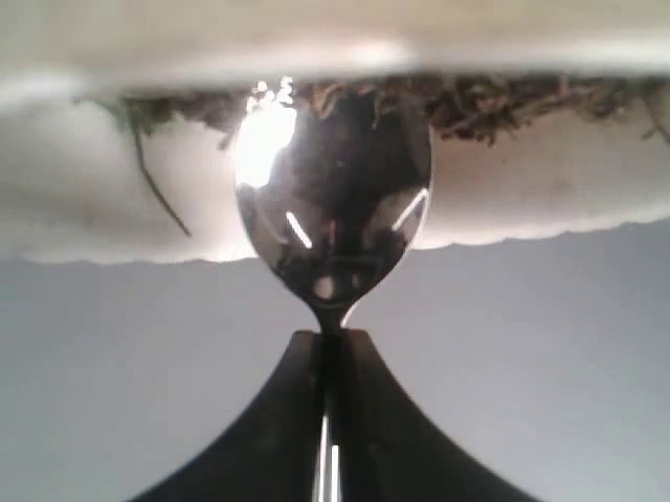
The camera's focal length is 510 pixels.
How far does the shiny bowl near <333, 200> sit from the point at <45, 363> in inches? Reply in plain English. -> The point at <45, 363> and the shiny bowl near <333, 200> are 22.1 inches apart.
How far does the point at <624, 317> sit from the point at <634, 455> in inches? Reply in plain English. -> The point at <634, 455> and the point at <624, 317> are 5.8 inches apart.
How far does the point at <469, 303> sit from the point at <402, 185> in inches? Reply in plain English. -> The point at <402, 185> and the point at <469, 303> are 19.7 inches apart.
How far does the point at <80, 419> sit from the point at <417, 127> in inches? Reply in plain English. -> The point at <417, 127> and the point at <80, 419> are 22.5 inches apart.
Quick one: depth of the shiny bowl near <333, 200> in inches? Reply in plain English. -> The shiny bowl near <333, 200> lies at roughly 4.2 inches from the camera.
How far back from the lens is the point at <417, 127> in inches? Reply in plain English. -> Looking through the camera, the point at <417, 127> is about 4.2 inches away.
